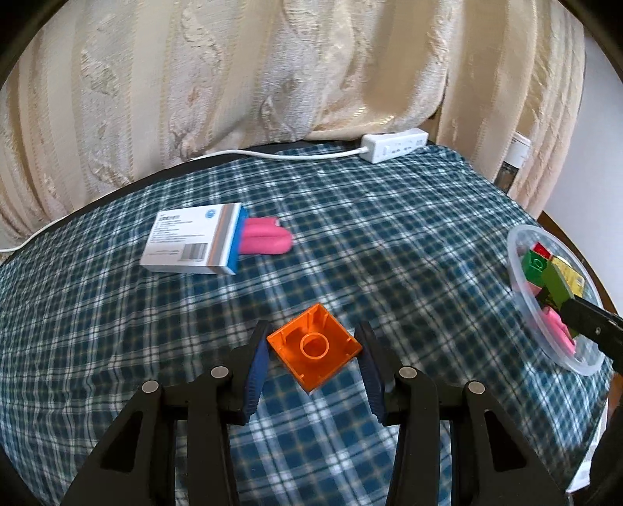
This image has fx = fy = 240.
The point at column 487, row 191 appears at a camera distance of 345 mm.
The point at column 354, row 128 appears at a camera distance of 357 mm.
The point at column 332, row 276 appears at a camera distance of 210 mm.
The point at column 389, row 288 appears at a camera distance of 202 mm.
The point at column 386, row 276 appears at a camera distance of 210 mm.
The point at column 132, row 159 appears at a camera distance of 300 mm.
